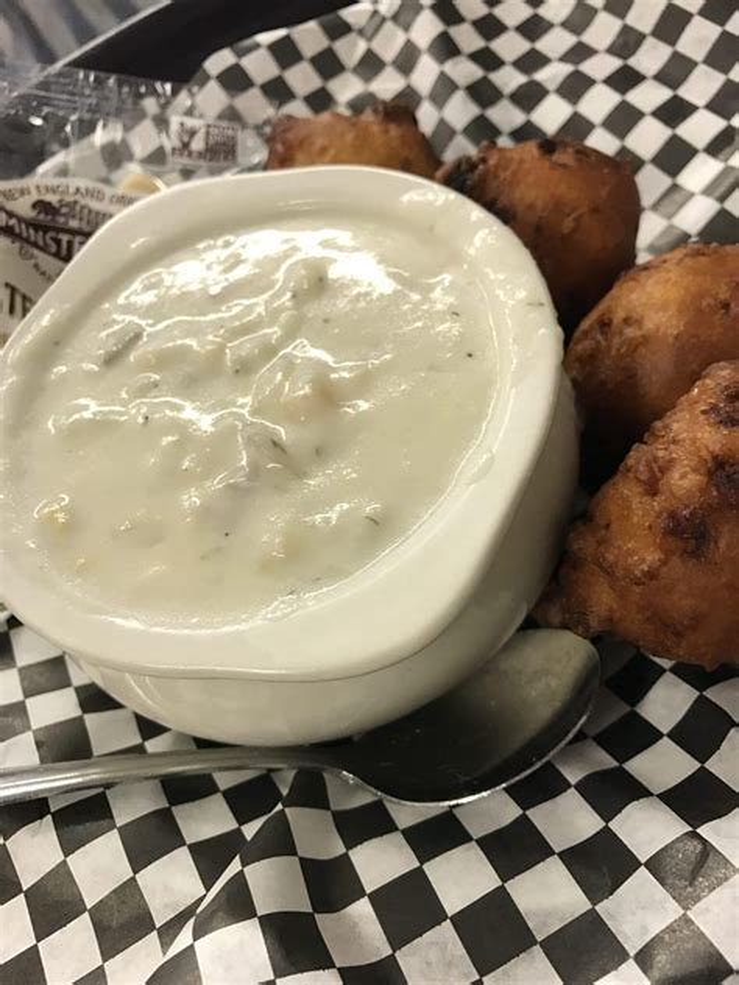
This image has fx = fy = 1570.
How far away from the viewer does the golden brown fritter at (558,212) sit?
Options: 35.7 centimeters | 17.1 centimeters
35.7 centimeters
